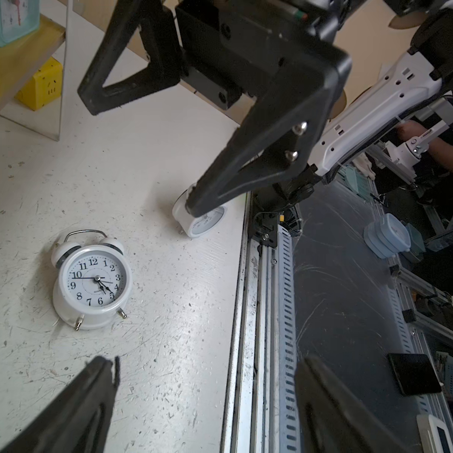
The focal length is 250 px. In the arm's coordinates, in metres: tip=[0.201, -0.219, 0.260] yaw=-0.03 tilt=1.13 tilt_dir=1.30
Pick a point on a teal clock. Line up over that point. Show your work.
Teal clock: pixel (9, 17)
Spot straight below the gripper: (102, 398)
Error right in the picture ≈ -0.166 m
Error up in the picture ≈ 0.258 m
Picture right, in the arm's axes = (cos(yaw), sin(yaw)) = (cos(-0.03), sin(-0.03)) = (1.000, -0.030)
Picture up, in the arm's axes = (-sin(yaw), cos(yaw)) = (0.030, 1.000)
Move = error right · picture right + error up · picture up = -0.166 · (1.000, -0.030) + 0.258 · (0.030, 1.000) = (-0.158, 0.263) m
Target = tip + move = (0.201, -0.219) + (-0.158, 0.263) = (0.043, 0.044) m
Length of the move = √((-0.158)² + 0.263²) = 0.307 m
Lined up before moving (within 0.02 m)? 0.307 ≥ 0.02, so no
